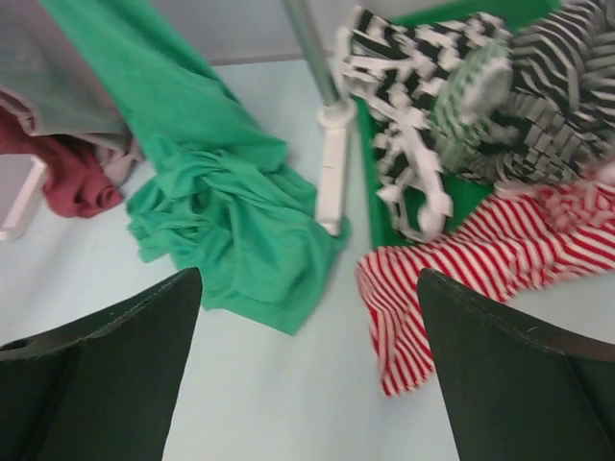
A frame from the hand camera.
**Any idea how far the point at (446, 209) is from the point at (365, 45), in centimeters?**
25.5 cm.

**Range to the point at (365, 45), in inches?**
18.5 in.

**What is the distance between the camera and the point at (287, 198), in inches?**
17.3 in.

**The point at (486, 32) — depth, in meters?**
0.388 m.

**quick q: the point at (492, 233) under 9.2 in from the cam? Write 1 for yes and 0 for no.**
0

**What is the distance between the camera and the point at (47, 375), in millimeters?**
64 mm.

